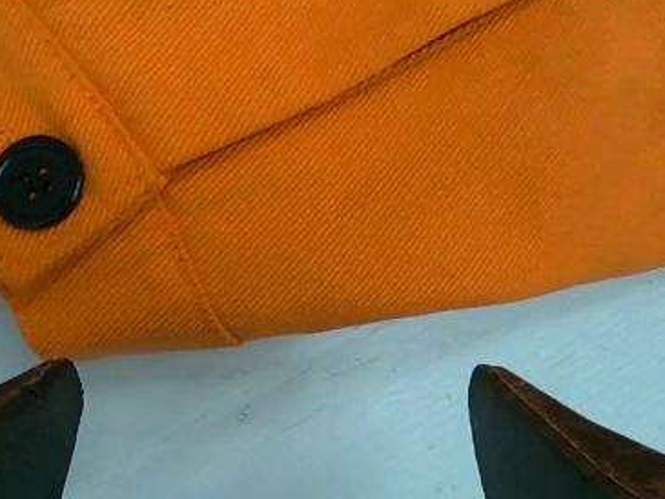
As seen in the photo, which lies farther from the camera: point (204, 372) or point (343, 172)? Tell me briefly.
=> Point (204, 372) sits farther back.
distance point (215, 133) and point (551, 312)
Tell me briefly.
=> That's roughly 134 mm.
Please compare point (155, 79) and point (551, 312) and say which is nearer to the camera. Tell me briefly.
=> Point (155, 79) is closest.
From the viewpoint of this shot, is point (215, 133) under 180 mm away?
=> yes
